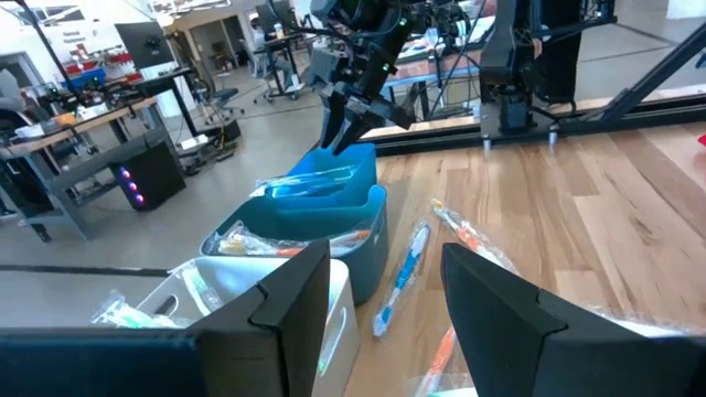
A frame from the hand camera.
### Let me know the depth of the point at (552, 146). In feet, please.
2

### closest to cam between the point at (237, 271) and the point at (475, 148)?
point at (237, 271)

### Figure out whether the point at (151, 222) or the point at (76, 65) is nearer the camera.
point at (151, 222)

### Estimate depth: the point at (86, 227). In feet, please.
10

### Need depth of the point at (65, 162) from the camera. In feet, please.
11

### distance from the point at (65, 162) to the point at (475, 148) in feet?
13

